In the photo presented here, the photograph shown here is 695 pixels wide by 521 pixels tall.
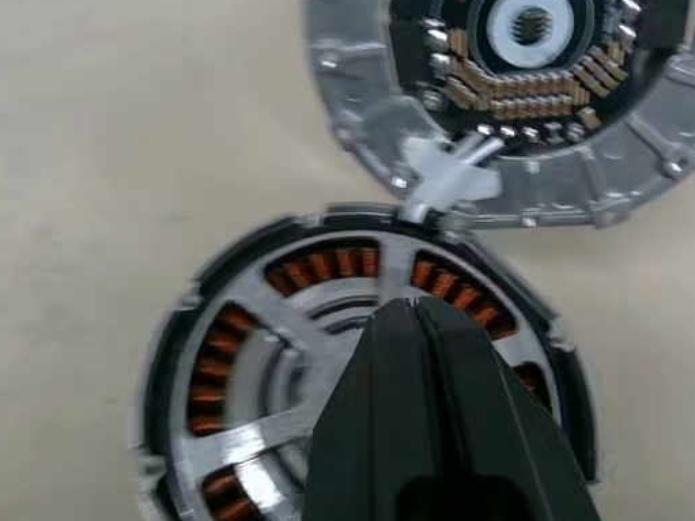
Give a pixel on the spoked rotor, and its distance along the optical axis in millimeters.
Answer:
[255, 399], 102 millimeters

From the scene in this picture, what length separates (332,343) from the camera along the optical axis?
0.106m

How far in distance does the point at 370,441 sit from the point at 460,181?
7.7 centimetres

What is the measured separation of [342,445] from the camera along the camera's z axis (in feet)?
0.207

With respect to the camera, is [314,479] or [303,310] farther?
[303,310]

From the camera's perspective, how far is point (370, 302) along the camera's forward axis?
0.114m

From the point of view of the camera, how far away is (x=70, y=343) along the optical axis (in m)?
0.133

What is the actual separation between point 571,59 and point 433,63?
0.029m

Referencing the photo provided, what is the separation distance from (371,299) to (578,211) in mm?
52

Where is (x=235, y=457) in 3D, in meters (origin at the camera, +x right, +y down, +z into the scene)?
(-0.020, 0.035, 0.096)

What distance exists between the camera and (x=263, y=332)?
0.353ft

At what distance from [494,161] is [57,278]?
11.5 centimetres

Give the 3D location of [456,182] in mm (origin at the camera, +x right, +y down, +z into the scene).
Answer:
(25, -18, 123)

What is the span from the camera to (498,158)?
121 millimetres

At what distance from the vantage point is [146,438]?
0.097m

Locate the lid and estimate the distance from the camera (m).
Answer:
[533, 78], 0.115 m

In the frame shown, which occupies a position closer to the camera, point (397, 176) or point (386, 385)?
point (386, 385)

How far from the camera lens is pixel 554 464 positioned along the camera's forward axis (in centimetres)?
6.2
